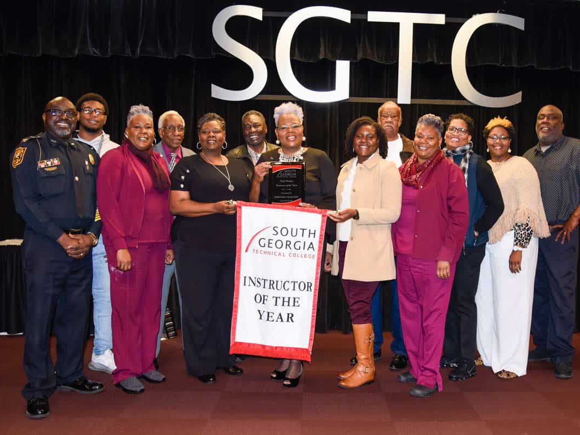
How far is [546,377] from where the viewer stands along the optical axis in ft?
11.7

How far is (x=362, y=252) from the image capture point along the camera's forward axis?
3071 mm

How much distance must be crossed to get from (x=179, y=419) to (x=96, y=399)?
25.8 inches

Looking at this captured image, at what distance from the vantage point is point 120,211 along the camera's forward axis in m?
3.13

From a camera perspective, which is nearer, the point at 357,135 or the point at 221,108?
the point at 357,135

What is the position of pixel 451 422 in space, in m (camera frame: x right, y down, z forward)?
(0.93, 1.18, 2.80)

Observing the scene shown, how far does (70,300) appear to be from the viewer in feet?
10.2

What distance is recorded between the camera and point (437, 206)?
10.0 feet

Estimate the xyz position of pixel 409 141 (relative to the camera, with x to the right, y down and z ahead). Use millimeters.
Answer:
(1000, -639, 4096)

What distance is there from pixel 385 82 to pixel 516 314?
2657 mm

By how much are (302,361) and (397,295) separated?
89 cm

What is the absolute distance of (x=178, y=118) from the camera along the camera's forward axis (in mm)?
4000

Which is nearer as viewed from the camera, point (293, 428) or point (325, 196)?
point (293, 428)

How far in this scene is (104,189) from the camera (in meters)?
3.10

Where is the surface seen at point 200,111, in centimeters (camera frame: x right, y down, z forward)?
(-90, -106, 497)

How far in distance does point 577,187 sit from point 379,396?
2225 mm

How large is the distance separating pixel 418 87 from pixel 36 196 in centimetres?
369

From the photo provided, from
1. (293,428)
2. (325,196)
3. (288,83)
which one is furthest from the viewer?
(288,83)

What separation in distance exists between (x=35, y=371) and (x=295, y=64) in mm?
3525

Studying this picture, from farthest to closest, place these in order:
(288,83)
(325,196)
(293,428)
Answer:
(288,83) → (325,196) → (293,428)

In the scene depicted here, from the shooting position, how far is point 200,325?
3341 mm

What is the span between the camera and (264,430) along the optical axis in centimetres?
270

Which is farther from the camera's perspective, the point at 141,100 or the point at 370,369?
the point at 141,100
